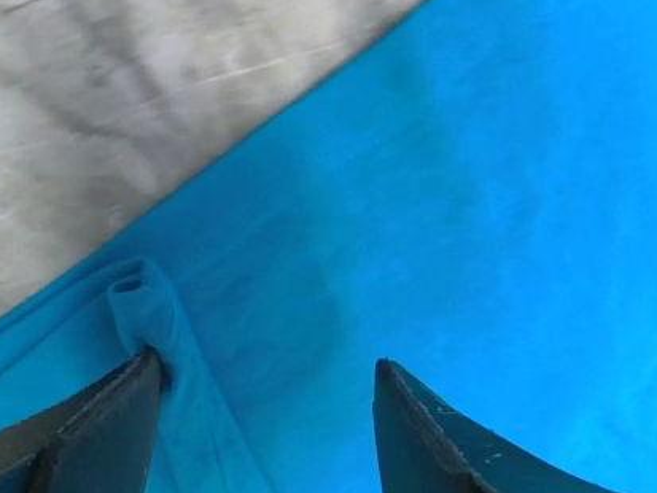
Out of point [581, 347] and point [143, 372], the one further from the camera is point [581, 347].
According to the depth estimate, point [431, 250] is 184 mm from the camera.
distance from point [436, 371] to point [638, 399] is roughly 106 mm
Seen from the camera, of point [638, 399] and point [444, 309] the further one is point [638, 399].
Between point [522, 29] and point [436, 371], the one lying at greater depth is point [436, 371].
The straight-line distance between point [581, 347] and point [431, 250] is 83 mm.
